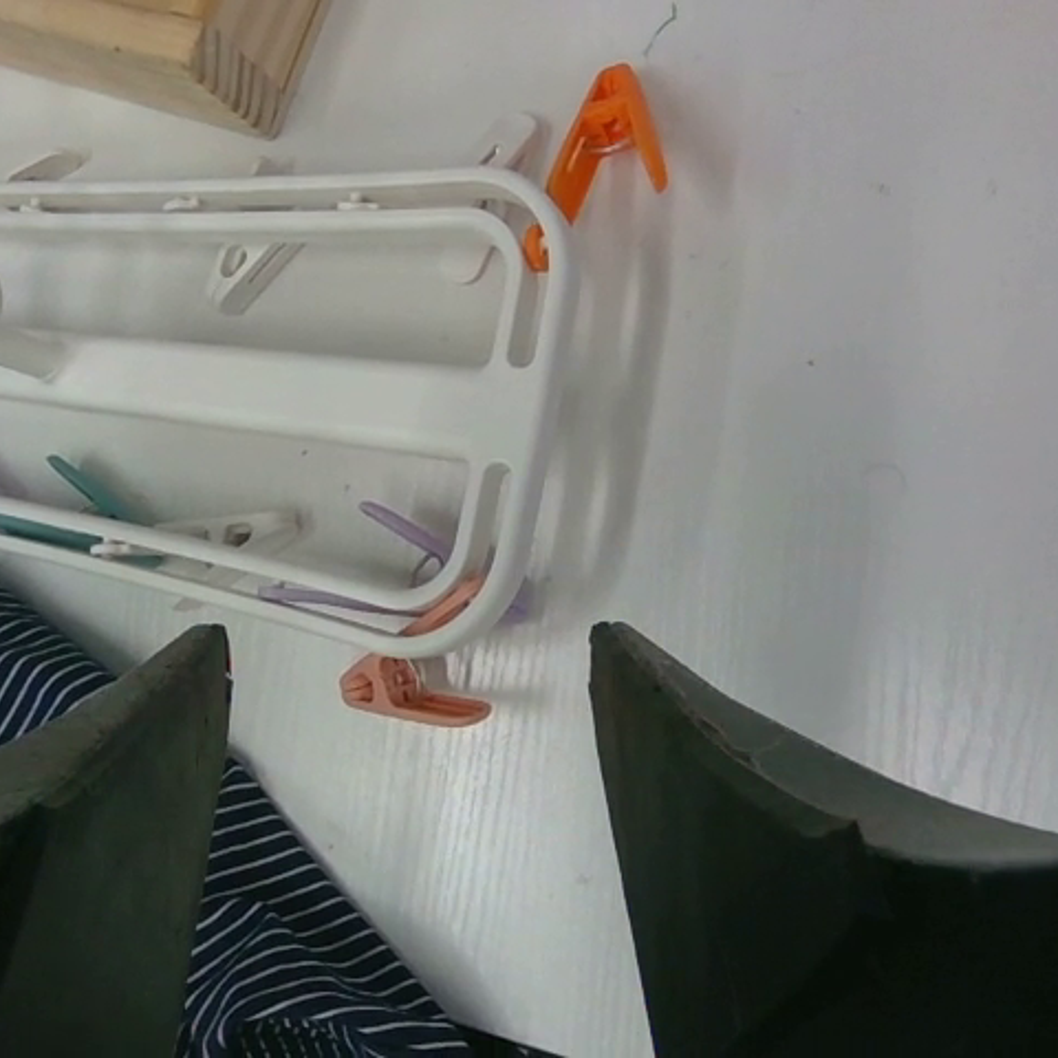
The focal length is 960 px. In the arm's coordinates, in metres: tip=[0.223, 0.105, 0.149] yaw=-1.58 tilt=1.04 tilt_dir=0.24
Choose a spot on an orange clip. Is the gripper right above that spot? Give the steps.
Orange clip: at (611, 126)
Spot straight below the gripper: (604, 634)
Gap right in the picture ≈ 0.010 m
Gap up in the picture ≈ 0.144 m
Picture right, in the arm's axes = (cos(yaw), sin(yaw)) = (cos(-1.58), sin(-1.58)) = (-0.009, -1.000)
Picture up, in the arm's axes = (-sin(yaw), cos(yaw)) = (1.000, -0.009)
Move = gap right × picture right + gap up × picture up = 0.010 × (-0.009, -1.000) + 0.144 × (1.000, -0.009) = (0.144, -0.011) m
Goal = tip + move = (0.223, 0.105) + (0.144, -0.011) = (0.367, 0.094) m
Length of the move = √(0.144² + (-0.011)²) = 0.144 m
Lined up (within 0.02 m)? 0.144 ≥ 0.02, so no
